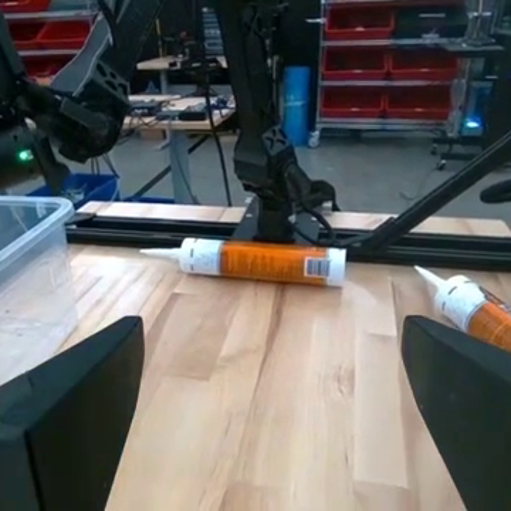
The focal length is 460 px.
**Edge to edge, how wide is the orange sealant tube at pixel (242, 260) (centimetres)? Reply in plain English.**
Somewhere near 5 centimetres.

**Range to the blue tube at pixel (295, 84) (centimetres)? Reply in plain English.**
Estimated at 412 centimetres.

